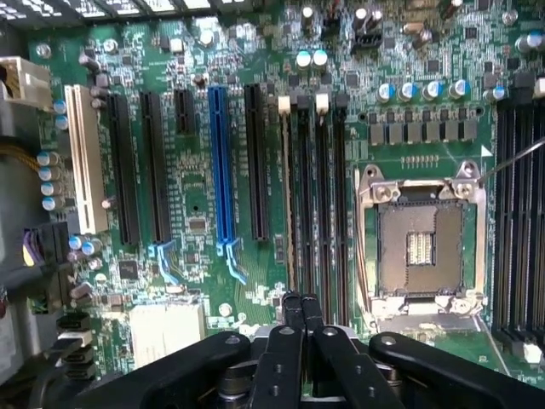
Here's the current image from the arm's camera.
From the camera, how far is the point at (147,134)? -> 19.6 cm
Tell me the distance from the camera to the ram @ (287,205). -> 20.0 cm
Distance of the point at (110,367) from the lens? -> 22.3 cm
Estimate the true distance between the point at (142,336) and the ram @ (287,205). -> 12.1 cm
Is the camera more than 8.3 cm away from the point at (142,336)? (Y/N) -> Y
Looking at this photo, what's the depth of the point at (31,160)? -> 20.2 cm
